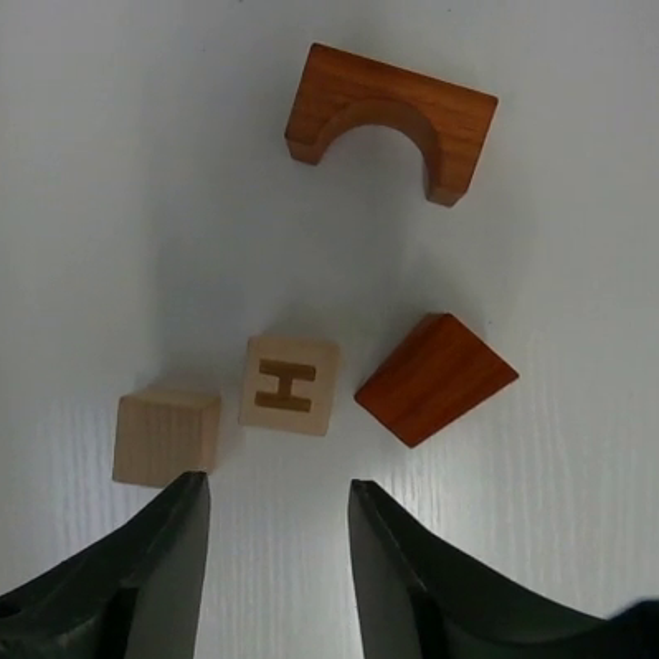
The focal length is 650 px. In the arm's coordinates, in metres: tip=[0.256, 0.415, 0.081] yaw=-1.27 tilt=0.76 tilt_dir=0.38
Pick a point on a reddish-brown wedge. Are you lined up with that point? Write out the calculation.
Reddish-brown wedge: at (436, 380)
Going straight down, the gripper lands at: (295, 436)
Offset right in the picture ≈ 0.048 m
Offset up in the picture ≈ 0.022 m
Picture right, in the arm's axes = (cos(yaw), sin(yaw)) = (cos(-1.27), sin(-1.27)) = (0.296, -0.955)
Picture up, in the arm's axes = (-sin(yaw), cos(yaw)) = (0.955, 0.296)
Move = offset right × picture right + offset up × picture up = 0.048 × (0.296, -0.955) + 0.022 × (0.955, 0.296) = (0.035, -0.039) m
Target = tip + move = (0.256, 0.415) + (0.035, -0.039) = (0.291, 0.376) m
Length of the move = √(0.035² + (-0.039)²) = 0.052 m
Lined up (within 0.02 m)? 0.052 ≥ 0.02, so no
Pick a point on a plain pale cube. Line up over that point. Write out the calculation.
Plain pale cube: at (167, 436)
Going straight down, the gripper lands at: (295, 436)
Offset right in the picture ≈ -0.041 m
Offset up in the picture ≈ 0.004 m
Picture right, in the arm's axes = (cos(yaw), sin(yaw)) = (cos(-1.27), sin(-1.27)) = (0.296, -0.955)
Picture up, in the arm's axes = (-sin(yaw), cos(yaw)) = (0.955, 0.296)
Move = offset right × picture right + offset up × picture up = -0.041 × (0.296, -0.955) + 0.004 × (0.955, 0.296) = (-0.008, 0.040) m
Target = tip + move = (0.256, 0.415) + (-0.008, 0.040) = (0.248, 0.455) m
Length of the move = √((-0.008)² + 0.040²) = 0.041 m
Lined up already (within 0.02 m)? 0.041 ≥ 0.02, so no
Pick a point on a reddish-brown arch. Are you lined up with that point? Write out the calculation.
Reddish-brown arch: at (392, 121)
Going straight down, the gripper lands at: (295, 436)
Offset right in the picture ≈ 0.033 m
Offset up in the picture ≈ 0.108 m
Picture right, in the arm's axes = (cos(yaw), sin(yaw)) = (cos(-1.27), sin(-1.27)) = (0.296, -0.955)
Picture up, in the arm's axes = (-sin(yaw), cos(yaw)) = (0.955, 0.296)
Move = offset right × picture right + offset up × picture up = 0.033 × (0.296, -0.955) + 0.108 × (0.955, 0.296) = (0.113, 0.000) m
Target = tip + move = (0.256, 0.415) + (0.113, 0.000) = (0.369, 0.415) m
Length of the move = √(0.113² + 0.000²) = 0.113 m
Lined up (within 0.02 m)? 0.113 ≥ 0.02, so no
